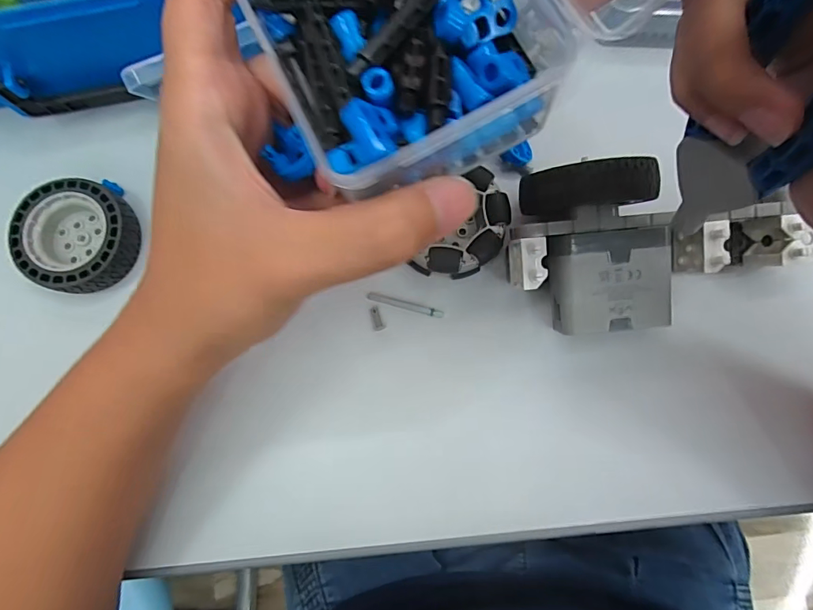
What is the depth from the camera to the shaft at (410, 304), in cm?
24.3
